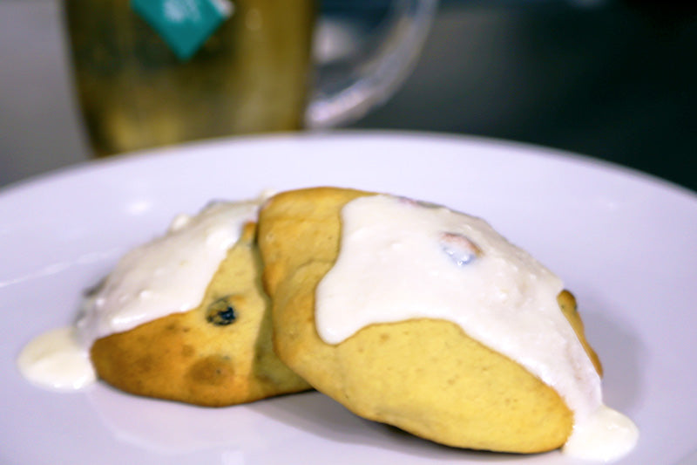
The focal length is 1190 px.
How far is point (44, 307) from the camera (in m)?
0.307
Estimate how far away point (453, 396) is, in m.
0.250
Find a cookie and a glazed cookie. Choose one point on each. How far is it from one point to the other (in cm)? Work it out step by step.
Cookie: pixel (402, 350), depth ≈ 25.3 cm
Glazed cookie: pixel (417, 321), depth ≈ 25.5 cm
Difference in the image plane ≈ 0.7 cm
Depth difference = 25.5 - 25.3 = 0.2 cm
Total distance = sqrt(difference in the image plane^2 + depth difference^2) = sqrt(0.7^2 + 0.2^2) = 0.7 cm
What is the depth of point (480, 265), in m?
0.266
